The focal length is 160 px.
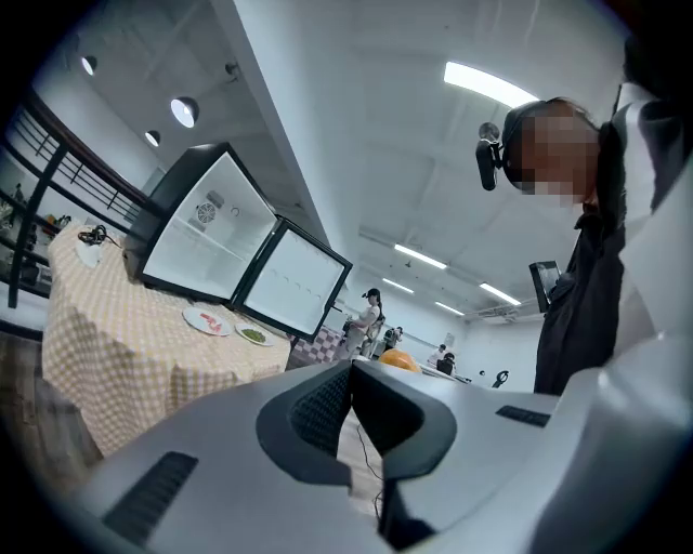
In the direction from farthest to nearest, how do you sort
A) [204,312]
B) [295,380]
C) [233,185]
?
[233,185] > [204,312] > [295,380]

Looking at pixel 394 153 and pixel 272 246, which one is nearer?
pixel 272 246

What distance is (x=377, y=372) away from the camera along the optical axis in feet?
0.296

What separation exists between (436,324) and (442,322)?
0.248 meters

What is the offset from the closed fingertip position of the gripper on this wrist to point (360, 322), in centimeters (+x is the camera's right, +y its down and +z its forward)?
(15.0, 58.2, 217.1)

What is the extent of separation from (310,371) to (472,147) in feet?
10.234

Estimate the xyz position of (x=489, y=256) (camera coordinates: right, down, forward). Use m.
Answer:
(3.499, -0.538, 3.308)

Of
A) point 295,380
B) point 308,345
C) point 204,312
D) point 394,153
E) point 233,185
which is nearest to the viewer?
point 295,380

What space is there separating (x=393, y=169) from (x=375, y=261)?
361.2cm

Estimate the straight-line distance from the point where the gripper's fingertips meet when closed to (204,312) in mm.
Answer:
576

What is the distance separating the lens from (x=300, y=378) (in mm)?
80

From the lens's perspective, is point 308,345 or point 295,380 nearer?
point 295,380

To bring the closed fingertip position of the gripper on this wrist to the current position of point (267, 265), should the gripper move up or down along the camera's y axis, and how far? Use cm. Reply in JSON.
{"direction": "up", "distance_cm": 11.1}

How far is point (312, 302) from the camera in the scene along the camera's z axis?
78.1 centimetres

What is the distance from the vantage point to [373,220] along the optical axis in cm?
434.2

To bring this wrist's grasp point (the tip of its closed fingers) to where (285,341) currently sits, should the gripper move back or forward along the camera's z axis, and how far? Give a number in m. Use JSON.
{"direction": "forward", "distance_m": 0.562}

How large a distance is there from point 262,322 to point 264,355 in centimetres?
32.1

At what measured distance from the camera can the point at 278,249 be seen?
699 millimetres

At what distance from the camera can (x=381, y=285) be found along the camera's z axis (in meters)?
6.448

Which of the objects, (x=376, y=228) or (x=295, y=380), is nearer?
(x=295, y=380)

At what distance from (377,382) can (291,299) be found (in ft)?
2.334

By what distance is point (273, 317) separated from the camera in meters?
0.667

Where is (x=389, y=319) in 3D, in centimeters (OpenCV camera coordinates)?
(154.3, 158.3, 606.4)

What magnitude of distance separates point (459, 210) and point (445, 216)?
0.354 metres

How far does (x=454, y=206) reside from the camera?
2757mm

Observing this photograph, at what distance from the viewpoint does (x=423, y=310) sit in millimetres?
6089

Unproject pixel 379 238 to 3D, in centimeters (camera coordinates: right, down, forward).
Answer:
(92.6, -121.7, 483.3)
